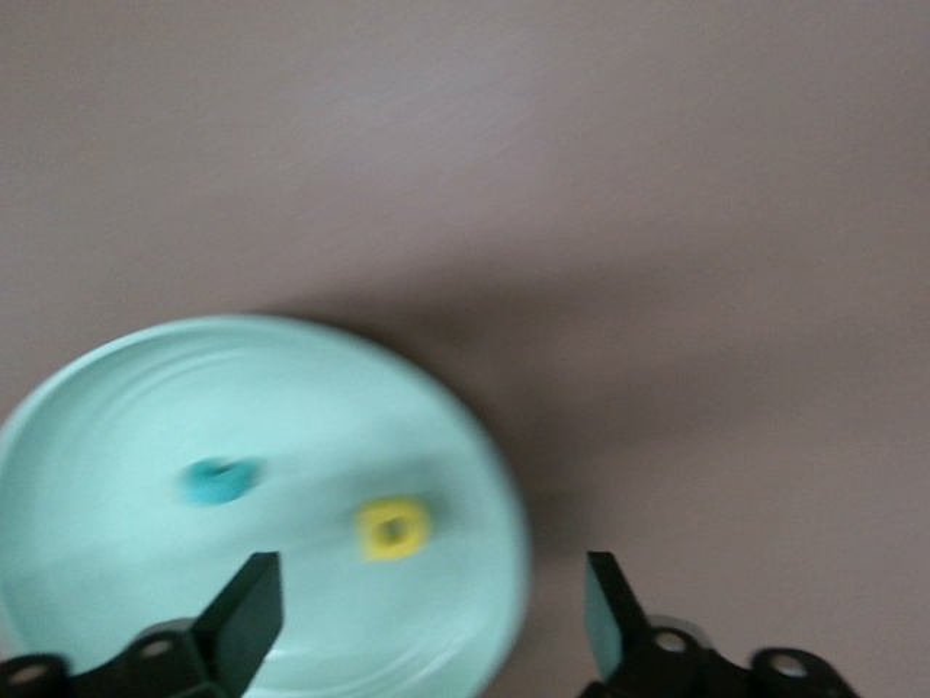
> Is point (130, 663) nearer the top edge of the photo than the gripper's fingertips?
Nope.
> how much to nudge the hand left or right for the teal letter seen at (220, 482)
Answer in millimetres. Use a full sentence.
The side offset from the fingertips to the teal letter seen at (220, 482) works out to 87 millimetres to the left.
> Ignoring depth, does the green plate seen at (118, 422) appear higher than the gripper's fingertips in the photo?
Yep.
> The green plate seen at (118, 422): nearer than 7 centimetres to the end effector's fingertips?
Nope.
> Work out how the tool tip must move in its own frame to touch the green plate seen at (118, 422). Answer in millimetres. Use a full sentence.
Using the gripper's own axes, the move from the fingertips to the green plate seen at (118, 422) is 123 millimetres to the left, 32 millimetres up and 51 millimetres forward.
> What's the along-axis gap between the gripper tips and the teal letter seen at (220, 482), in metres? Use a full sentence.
Ignoring sideways offset, the teal letter seen at (220, 482) is ahead of the fingertips along the gripper's pointing direction by 0.055 metres.
